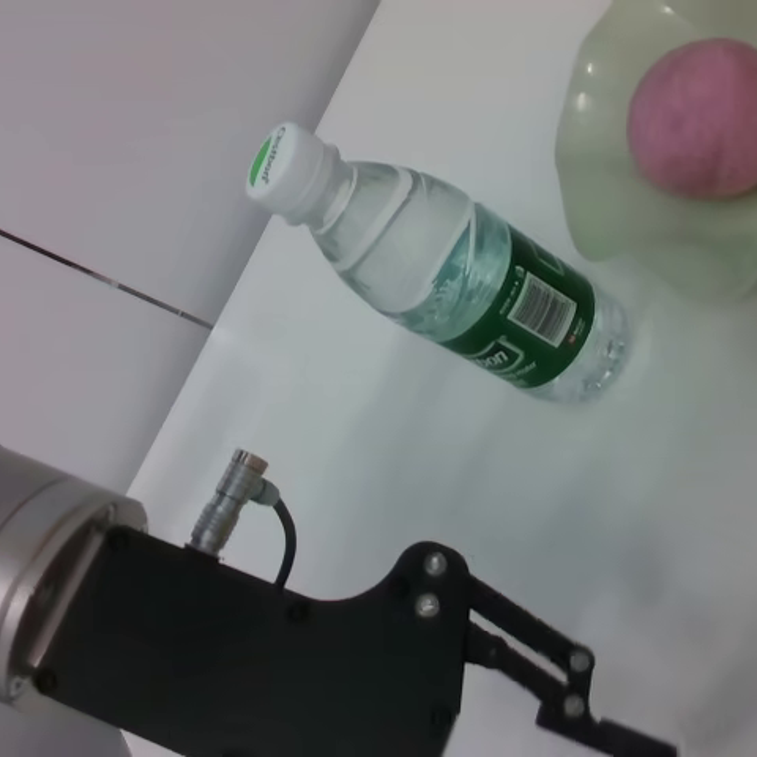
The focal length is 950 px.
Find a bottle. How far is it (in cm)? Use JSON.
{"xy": [445, 268], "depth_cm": 36.8}
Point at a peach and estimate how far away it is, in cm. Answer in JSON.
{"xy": [712, 115], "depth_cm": 37.5}
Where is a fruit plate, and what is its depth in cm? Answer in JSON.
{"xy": [633, 237], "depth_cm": 38.9}
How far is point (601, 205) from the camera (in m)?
0.409
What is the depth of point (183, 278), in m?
0.781
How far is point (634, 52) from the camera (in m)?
0.444
